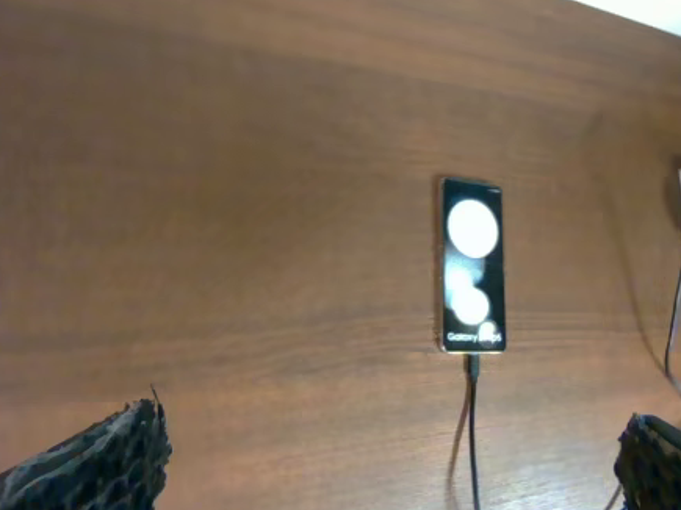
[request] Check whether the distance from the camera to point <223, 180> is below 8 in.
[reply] No.
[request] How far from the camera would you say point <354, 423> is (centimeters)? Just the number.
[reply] 41.3
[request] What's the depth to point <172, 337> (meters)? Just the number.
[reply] 0.380
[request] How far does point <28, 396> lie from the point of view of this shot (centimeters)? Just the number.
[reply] 34.6
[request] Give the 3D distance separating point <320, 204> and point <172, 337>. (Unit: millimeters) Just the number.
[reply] 155
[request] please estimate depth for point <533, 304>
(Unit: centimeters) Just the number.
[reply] 49.7
